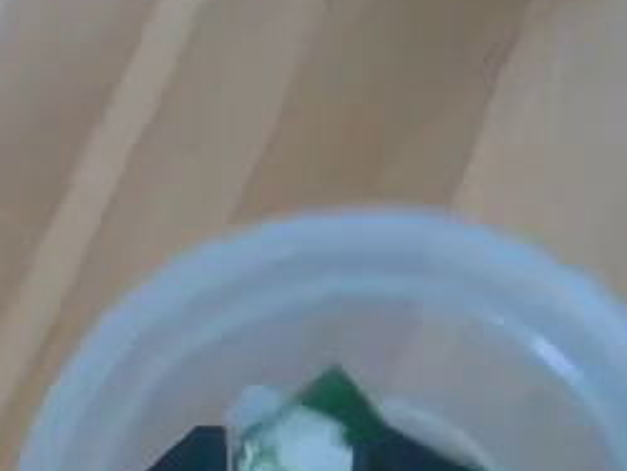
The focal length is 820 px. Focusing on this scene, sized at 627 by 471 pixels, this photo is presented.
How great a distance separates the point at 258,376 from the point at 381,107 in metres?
0.081

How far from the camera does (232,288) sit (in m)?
0.137

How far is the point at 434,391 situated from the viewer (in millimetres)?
161

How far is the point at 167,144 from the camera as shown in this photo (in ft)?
0.683

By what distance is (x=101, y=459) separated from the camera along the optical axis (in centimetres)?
12.9

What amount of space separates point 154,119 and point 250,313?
8.7 cm

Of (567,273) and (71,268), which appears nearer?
(567,273)

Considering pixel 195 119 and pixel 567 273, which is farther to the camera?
pixel 195 119

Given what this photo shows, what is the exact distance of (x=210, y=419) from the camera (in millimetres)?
153

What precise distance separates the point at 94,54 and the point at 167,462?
0.524 feet

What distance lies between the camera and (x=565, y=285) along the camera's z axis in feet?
0.439

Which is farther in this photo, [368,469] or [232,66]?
[232,66]

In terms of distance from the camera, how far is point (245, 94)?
0.696ft

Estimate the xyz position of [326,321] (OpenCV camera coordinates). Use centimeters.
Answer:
(0.2, 1.6, 15.0)

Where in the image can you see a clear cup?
(109, 401)

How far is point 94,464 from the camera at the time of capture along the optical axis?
0.128m

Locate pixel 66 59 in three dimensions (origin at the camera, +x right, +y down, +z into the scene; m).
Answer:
(-0.068, -0.049, 0.223)

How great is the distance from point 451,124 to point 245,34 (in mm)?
60
